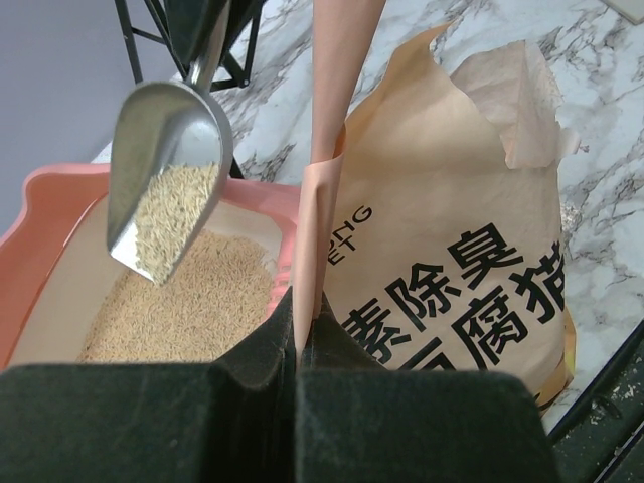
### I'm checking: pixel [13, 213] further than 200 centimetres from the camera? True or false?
false

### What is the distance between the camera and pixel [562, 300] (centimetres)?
It's 15.1 centimetres away.

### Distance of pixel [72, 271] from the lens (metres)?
0.446 metres, roughly.

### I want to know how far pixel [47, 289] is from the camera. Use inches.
That's 16.8 inches.

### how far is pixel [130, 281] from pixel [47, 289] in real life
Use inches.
Estimated: 3.3 inches.

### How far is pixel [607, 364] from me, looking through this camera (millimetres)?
279 millimetres or so.

